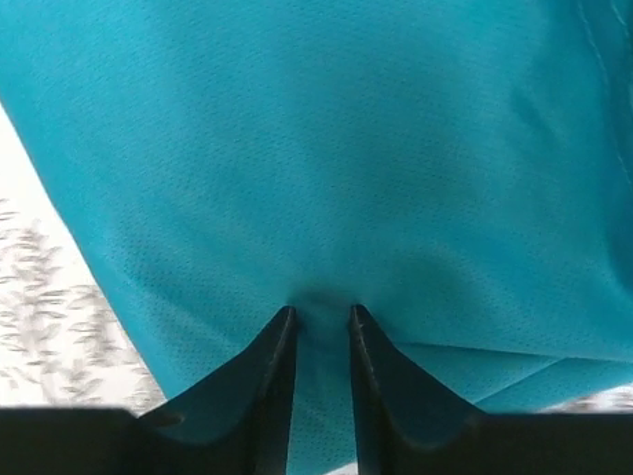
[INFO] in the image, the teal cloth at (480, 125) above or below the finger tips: above
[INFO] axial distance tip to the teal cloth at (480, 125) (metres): 0.027
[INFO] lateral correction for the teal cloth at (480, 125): right
